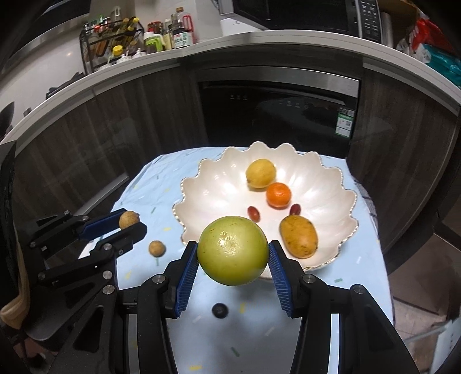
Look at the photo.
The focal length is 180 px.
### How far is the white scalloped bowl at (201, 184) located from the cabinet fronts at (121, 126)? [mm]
418 mm

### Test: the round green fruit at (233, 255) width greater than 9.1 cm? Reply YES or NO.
NO.

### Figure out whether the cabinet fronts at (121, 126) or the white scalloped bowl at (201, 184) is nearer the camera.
the white scalloped bowl

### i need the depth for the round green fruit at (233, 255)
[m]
Roughly 0.093 m from the viewpoint.

